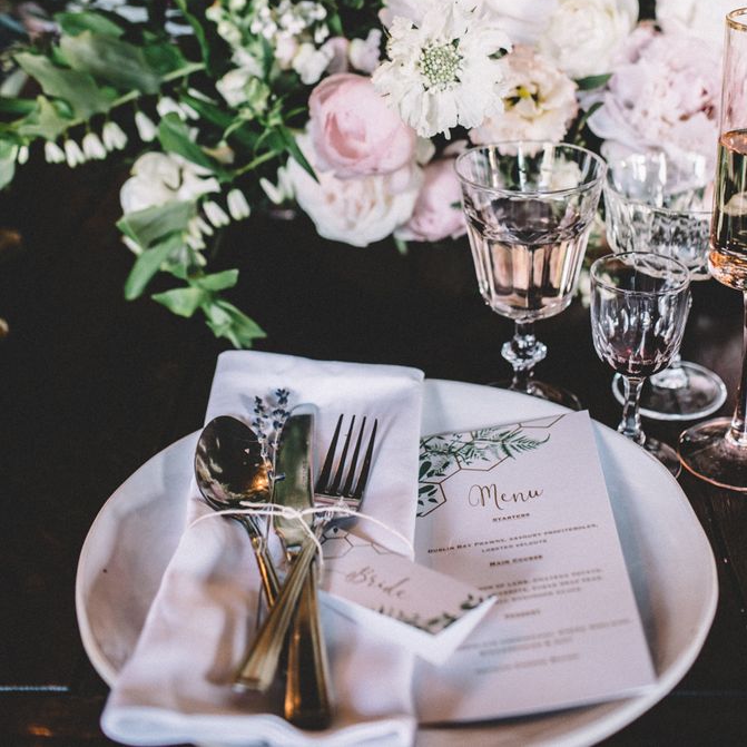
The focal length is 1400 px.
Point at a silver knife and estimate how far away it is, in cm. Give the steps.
Position in the image: (306, 611)
Edge pixels: (293, 411), (308, 727)
Span in the image = √((308 - 293)² + (727 - 411)²) = 316 px
Physical span ≈ 13.6 cm
Depth = focal length · physical span / span in the image = 1400 · 13.6 / 316 = 60.3 cm
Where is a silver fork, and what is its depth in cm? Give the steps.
Position in the image: (300, 570)
Edge pixels: (248, 688), (366, 419)
Span in the image = √((366 - 248)² + (688 - 419)²) = 294 px
Physical span ≈ 13.0 cm
Depth = focal length · physical span / span in the image = 1400 · 13.0 / 294 = 61.9 cm
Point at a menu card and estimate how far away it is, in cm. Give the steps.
Position in the image: (529, 570)
Edge pixels: (507, 425), (547, 710)
Span in the image = √((547 - 507)² + (710 - 425)²) = 288 px
Physical span ≈ 13.3 cm
Depth = focal length · physical span / span in the image = 1400 · 13.3 / 288 = 64.7 cm
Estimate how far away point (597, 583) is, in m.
0.631
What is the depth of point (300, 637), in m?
0.593
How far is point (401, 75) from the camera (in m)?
0.729
